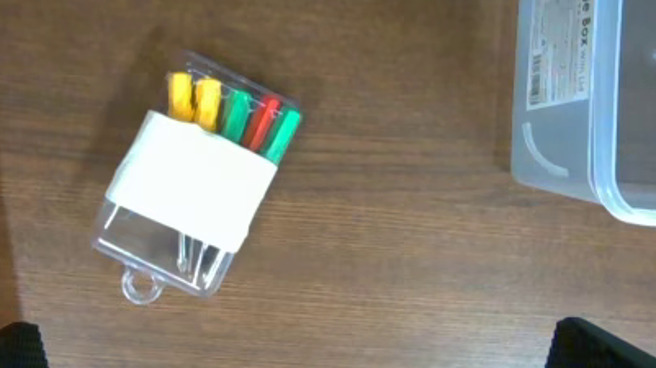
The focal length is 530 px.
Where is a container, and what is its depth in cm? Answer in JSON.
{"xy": [195, 174], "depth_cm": 26.1}
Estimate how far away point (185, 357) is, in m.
0.290
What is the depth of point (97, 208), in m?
0.286
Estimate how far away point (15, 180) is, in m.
0.281
